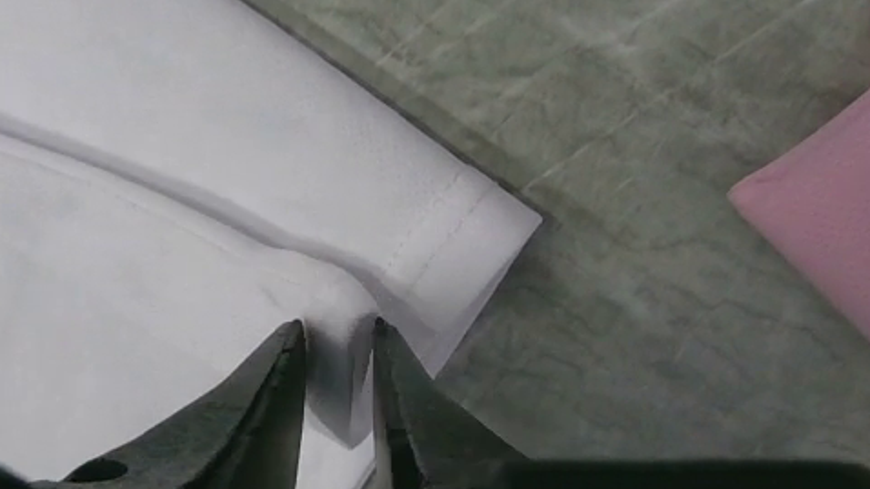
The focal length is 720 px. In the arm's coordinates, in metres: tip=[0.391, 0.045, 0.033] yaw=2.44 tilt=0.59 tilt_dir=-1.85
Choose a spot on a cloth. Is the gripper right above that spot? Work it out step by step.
Cloth: at (839, 204)
Where the gripper would land: (353, 315)
Gap right in the image ≈ 0.089 m
Gap up in the image ≈ 0.034 m
Image right, in the arm's axes = (cos(yaw), sin(yaw)) = (cos(2.44), sin(2.44)) = (-0.764, 0.645)
Image up, in the arm's axes = (-sin(yaw), cos(yaw)) = (-0.645, -0.764)
Move = gap right * image right + gap up * image up = 0.089 * (-0.764, 0.645) + 0.034 * (-0.645, -0.764) = (-0.090, 0.031) m
New position = tip + move = (0.391, 0.045) + (-0.090, 0.031) = (0.301, 0.076) m
Length of the move = sqrt((-0.090)^2 + 0.031^2) = 0.095 m
Lined up (within 0.02 m)? 0.095 >= 0.02, so no
